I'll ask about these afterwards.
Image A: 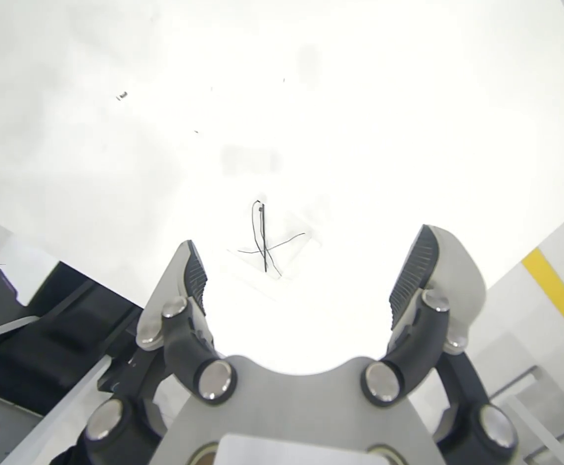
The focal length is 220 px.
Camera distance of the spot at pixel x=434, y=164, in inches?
About 9.9 inches.

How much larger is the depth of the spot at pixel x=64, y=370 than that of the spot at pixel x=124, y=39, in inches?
About 14.1 inches.

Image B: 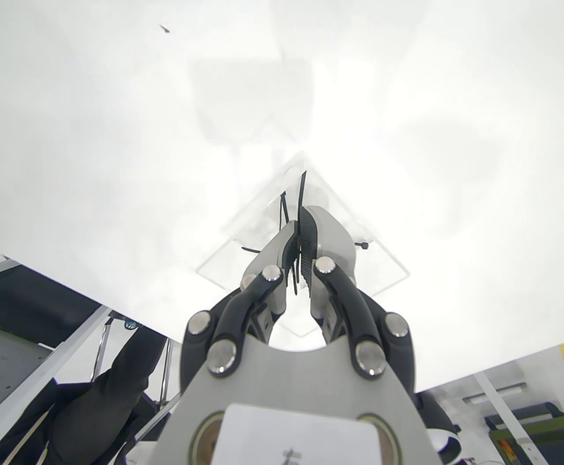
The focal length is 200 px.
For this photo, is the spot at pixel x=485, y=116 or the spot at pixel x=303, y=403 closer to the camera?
The spot at pixel x=303, y=403.

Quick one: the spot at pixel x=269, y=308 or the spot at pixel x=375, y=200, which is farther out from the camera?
The spot at pixel x=375, y=200.

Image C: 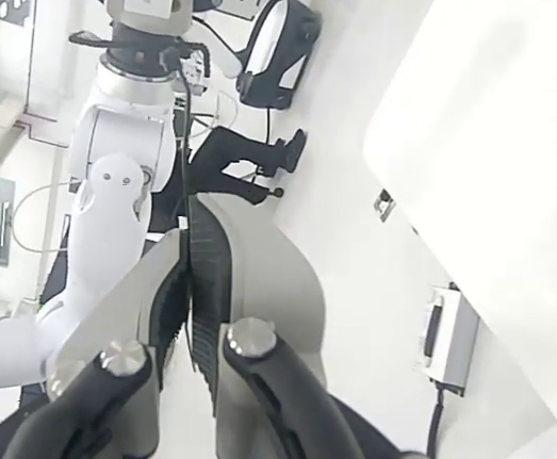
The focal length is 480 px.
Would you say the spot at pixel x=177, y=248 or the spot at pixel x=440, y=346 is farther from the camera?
The spot at pixel x=440, y=346.

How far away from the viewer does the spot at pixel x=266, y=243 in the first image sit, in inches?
About 11.4 inches.

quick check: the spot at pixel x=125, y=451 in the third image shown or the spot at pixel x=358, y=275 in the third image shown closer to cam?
The spot at pixel x=125, y=451 in the third image shown.

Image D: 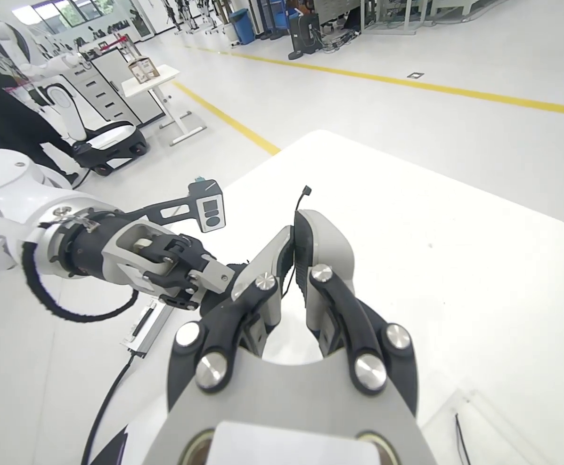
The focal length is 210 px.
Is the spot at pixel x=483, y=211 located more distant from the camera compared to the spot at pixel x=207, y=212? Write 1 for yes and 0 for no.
1

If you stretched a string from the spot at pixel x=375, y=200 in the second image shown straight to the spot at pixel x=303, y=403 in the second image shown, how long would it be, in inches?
About 4.7 inches.

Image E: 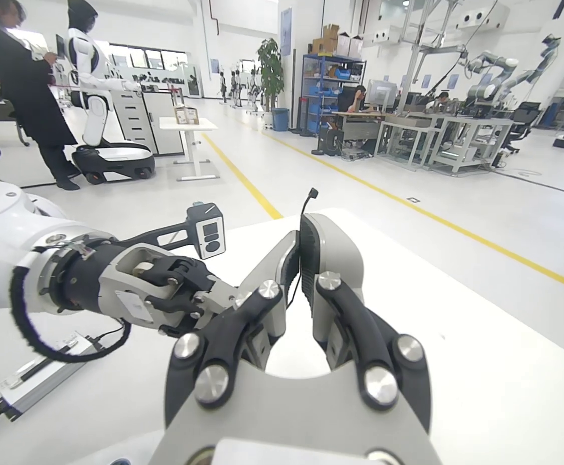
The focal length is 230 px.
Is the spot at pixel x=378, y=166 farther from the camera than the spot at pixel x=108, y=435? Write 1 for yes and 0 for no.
1

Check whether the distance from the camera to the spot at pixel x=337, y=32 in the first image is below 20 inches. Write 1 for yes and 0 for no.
1

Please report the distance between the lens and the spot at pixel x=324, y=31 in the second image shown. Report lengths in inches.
About 3.8 inches.

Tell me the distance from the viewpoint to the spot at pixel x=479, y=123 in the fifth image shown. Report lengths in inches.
About 117.3 inches.

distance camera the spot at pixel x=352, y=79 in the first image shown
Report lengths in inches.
About 9.0 inches.

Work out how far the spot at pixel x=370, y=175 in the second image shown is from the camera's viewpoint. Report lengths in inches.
About 5.2 inches.

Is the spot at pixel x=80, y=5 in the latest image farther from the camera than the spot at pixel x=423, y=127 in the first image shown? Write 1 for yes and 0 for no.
1

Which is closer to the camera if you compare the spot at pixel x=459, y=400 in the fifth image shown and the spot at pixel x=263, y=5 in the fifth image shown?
The spot at pixel x=459, y=400 in the fifth image shown.

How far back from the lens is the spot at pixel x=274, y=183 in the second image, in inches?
About 5.3 inches.

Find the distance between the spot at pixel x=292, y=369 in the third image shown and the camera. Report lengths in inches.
About 3.3 inches.

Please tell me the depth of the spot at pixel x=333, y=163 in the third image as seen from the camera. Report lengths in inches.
About 98.3 inches.

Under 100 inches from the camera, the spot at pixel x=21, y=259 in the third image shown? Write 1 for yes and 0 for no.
0

